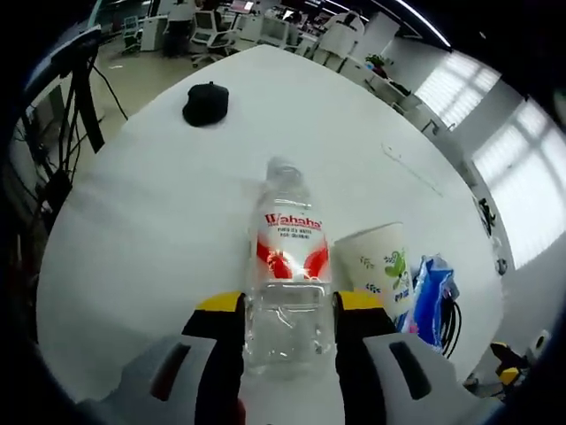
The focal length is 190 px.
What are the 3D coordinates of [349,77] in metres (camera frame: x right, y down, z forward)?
(0.942, -2.080, 2.253)

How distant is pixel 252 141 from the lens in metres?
0.22

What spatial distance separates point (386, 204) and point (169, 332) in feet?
1.02

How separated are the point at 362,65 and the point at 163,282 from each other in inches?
129.41

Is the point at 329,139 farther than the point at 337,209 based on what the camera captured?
Yes

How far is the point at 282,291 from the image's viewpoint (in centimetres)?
9.5

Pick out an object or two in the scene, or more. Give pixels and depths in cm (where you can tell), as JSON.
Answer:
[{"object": "water bottle", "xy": [289, 274]}, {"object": "paper cup", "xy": [381, 265], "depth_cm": 13.1}]

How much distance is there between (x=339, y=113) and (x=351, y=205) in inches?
10.44

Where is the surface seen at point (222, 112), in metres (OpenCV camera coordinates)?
(-0.089, -0.131, 0.213)

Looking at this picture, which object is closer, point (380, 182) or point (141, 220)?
point (141, 220)

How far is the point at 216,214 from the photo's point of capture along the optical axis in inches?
6.22

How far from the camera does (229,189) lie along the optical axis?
176 millimetres

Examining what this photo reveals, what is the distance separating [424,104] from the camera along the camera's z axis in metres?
2.79

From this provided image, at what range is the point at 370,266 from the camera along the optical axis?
135mm

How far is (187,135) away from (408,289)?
0.920ft

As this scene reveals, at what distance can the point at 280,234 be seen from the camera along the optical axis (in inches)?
4.36

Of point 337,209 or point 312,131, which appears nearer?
point 337,209

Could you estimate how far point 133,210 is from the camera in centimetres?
12.6
